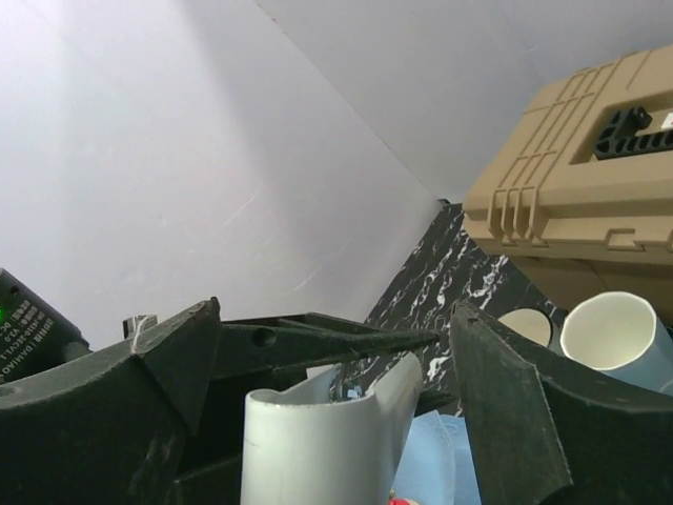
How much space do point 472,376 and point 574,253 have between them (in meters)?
0.342

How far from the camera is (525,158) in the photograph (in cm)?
46.6

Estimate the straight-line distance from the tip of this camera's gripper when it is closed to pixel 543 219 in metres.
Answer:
0.335

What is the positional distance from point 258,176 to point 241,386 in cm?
72.7

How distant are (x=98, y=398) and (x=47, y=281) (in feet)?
2.557

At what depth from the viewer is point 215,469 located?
164 mm

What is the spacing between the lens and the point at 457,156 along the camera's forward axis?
884 mm

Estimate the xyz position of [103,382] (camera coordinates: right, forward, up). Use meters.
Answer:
(-0.042, 0.083, -0.023)

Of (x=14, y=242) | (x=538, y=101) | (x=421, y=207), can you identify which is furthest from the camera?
(x=421, y=207)

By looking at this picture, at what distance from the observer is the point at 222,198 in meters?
0.853

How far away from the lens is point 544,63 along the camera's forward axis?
0.611 metres

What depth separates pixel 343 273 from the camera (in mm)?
965

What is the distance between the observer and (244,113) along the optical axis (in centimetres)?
86.7

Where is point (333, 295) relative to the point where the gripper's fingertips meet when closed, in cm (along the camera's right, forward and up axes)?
(-0.3, 80.9, -7.0)

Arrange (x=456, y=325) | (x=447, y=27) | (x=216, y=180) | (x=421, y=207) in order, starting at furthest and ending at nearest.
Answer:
(x=421, y=207)
(x=216, y=180)
(x=447, y=27)
(x=456, y=325)

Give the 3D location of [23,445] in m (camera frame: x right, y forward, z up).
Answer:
(-0.042, 0.062, -0.026)

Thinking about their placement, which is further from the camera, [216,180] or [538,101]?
[216,180]

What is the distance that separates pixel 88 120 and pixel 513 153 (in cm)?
66.2

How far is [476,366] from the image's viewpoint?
11.2cm

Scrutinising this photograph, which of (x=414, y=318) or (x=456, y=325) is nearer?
(x=456, y=325)

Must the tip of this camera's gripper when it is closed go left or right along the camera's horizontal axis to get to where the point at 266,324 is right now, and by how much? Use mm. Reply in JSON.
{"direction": "left", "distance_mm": 31}

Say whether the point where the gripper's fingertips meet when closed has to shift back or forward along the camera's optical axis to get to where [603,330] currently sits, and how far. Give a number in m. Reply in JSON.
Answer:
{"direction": "forward", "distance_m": 0.245}

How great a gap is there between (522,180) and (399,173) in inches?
23.17

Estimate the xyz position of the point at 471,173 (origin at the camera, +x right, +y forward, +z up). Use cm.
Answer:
(27.0, 89.9, 15.8)

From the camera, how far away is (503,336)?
4.13 inches

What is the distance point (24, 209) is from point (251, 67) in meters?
0.454

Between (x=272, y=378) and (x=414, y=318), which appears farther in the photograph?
(x=414, y=318)
